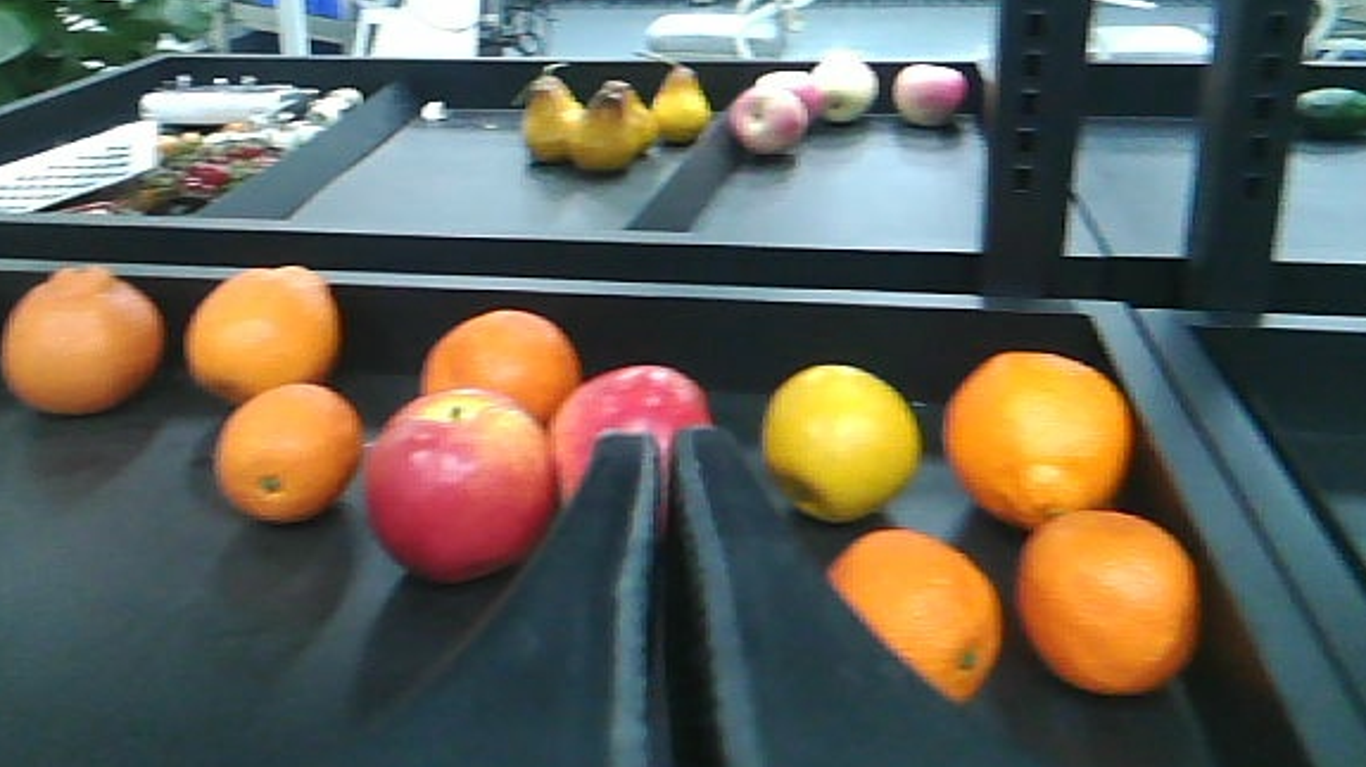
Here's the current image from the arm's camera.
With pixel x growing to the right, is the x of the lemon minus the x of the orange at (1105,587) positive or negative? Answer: Negative
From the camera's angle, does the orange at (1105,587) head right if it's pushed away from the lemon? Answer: Yes
